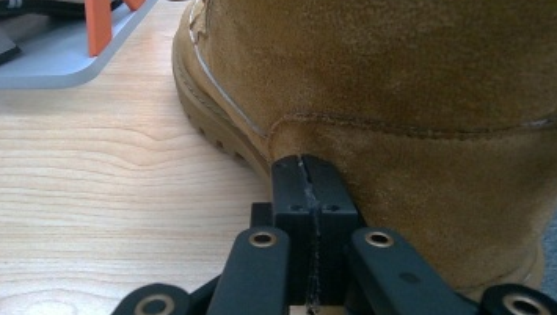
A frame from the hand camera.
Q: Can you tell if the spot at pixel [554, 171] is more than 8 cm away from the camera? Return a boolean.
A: True
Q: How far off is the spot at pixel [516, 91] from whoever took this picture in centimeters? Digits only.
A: 8.9
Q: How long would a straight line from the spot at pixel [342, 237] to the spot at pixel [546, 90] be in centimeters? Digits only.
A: 6.6
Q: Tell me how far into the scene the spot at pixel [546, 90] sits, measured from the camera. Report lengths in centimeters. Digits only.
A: 8.9
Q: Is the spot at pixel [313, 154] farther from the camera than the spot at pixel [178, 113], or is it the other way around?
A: spot at pixel [178, 113]
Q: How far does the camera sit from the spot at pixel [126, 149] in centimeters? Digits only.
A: 22.9
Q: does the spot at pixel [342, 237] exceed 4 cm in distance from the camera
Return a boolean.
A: True
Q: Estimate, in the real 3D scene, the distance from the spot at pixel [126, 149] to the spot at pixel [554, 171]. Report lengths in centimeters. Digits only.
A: 22.5
